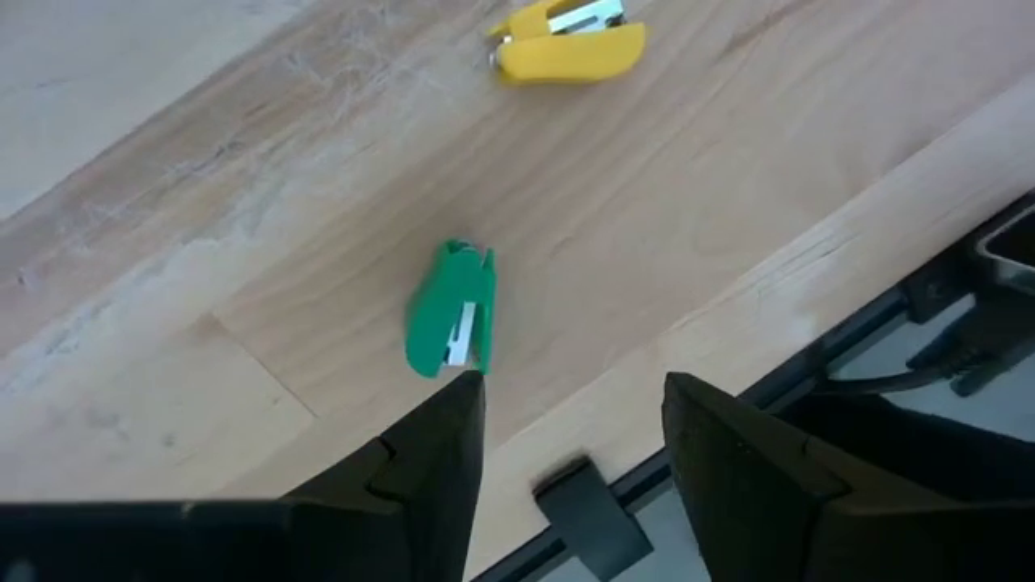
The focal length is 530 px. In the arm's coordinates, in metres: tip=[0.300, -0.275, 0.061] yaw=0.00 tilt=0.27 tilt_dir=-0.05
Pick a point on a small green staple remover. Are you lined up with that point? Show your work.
Small green staple remover: at (450, 307)
Where the gripper would land: (498, 285)
Offset right in the image ≈ -0.017 m
Offset up in the image ≈ -0.001 m
Image right, in the arm's axes = (cos(yaw), sin(yaw)) = (cos(0.00), sin(0.00)) = (1.000, 0.000)
Image up, in the arm's axes = (-sin(yaw), cos(yaw)) = (0.000, 1.000)
Move = offset right × image right + offset up × image up = -0.017 × (1.000, 0.000) + (-0.001) × (0.000, 1.000) = (-0.017, -0.001) m
Goal = tip + move = (0.300, -0.275) + (-0.017, -0.001) = (0.283, -0.276) m
Distance to move = √((-0.017)² + (-0.001)²) = 0.017 m
Lined up (within 0.02 m)? 0.017 < 0.02, so yes
